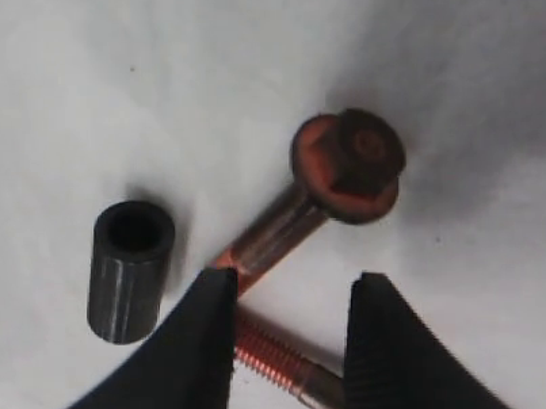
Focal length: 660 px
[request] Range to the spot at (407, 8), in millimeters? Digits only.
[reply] 102
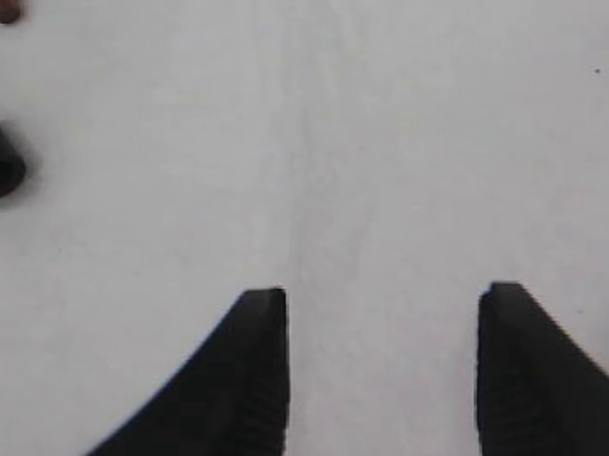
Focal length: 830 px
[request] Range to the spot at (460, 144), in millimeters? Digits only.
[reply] 246
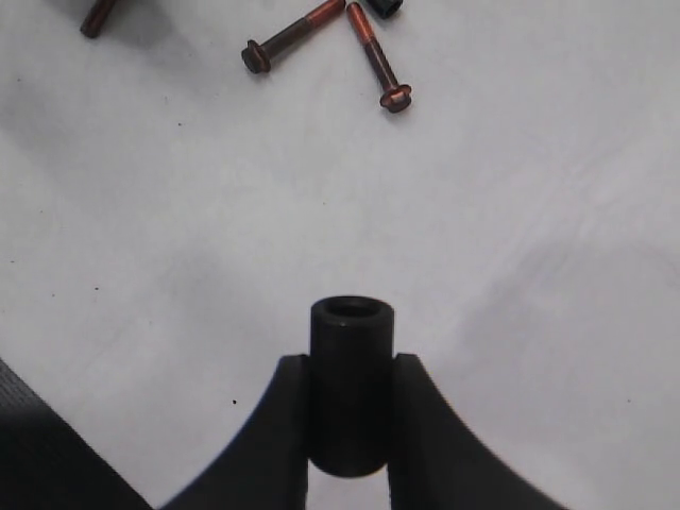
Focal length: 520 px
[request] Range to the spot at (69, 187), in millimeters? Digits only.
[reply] 304
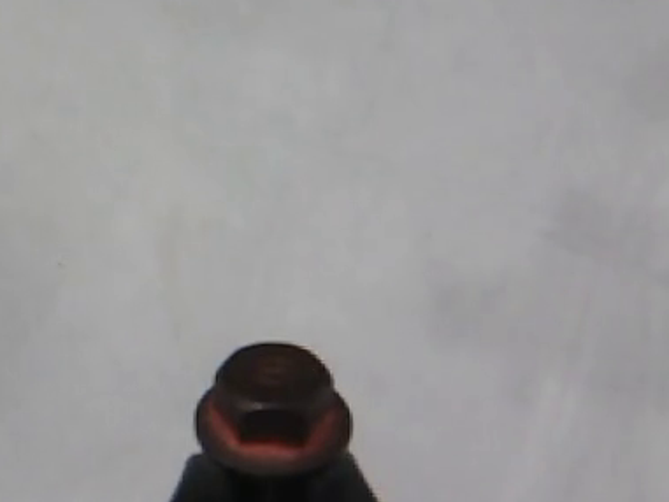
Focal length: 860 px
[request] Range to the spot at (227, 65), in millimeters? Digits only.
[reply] 300
